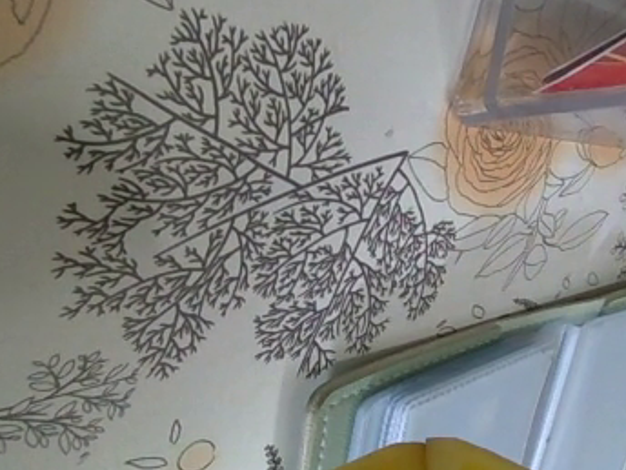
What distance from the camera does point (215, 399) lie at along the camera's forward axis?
0.432 ft

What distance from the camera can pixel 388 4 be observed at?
11.8 centimetres

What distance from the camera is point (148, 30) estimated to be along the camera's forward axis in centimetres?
9.9

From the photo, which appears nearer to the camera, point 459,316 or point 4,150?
point 4,150

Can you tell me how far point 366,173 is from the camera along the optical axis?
5.14 inches

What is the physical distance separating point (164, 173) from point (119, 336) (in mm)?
27

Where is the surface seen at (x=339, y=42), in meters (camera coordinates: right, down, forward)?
(0.004, -0.031, 0.116)

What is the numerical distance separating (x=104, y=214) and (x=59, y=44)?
0.02 m

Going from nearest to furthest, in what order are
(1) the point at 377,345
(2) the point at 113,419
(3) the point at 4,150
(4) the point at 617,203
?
(3) the point at 4,150 < (2) the point at 113,419 < (1) the point at 377,345 < (4) the point at 617,203

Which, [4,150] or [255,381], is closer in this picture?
[4,150]

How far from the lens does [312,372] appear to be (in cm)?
14.3

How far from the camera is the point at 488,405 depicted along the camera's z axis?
0.545ft

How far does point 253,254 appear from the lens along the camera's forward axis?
12.3 cm

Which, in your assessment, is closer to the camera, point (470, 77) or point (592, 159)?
point (470, 77)

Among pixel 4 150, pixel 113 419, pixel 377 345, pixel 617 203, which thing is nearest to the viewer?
pixel 4 150

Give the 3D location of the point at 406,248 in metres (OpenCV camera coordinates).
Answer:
(0.019, 0.003, 0.145)

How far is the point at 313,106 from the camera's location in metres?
0.12

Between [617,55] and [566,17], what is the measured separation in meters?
0.02

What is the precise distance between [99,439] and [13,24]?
2.60 inches

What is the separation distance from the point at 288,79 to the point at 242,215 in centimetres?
2.3

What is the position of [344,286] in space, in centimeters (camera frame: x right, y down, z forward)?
(0.6, 1.0, 13.9)

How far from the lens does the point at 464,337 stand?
0.16 m

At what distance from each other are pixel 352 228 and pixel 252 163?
0.03m
